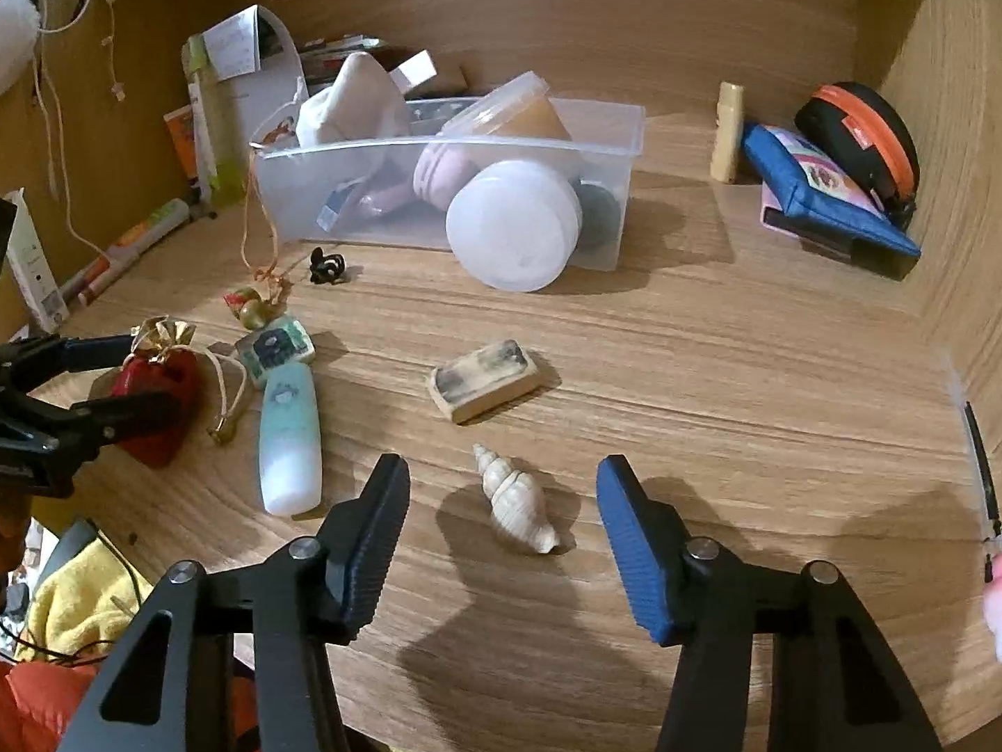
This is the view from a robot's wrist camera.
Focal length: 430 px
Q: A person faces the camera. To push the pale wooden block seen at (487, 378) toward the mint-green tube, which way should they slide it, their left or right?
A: Right.
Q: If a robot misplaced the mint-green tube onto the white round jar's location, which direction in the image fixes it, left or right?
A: Left.
